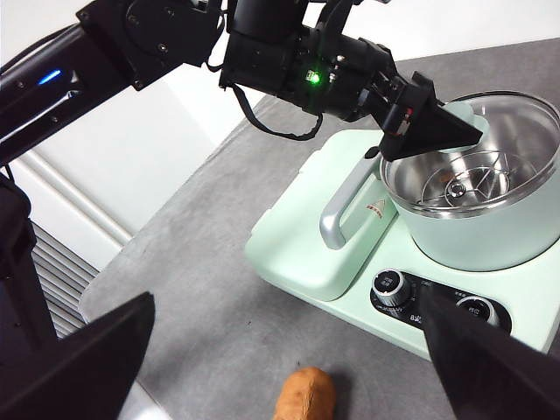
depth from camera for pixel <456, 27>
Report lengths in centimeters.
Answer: Pixel <456, 27> sits about 71.7 cm away.
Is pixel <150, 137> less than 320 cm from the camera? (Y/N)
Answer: Y
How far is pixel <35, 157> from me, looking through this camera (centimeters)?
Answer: Somewhere near 131.6 cm.
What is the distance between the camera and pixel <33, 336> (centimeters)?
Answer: Maybe 36.3 cm.
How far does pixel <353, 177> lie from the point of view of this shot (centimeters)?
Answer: 44.8 cm from the camera.
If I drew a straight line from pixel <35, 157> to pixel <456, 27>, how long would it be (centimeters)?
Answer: Somewhere around 129.9 cm.
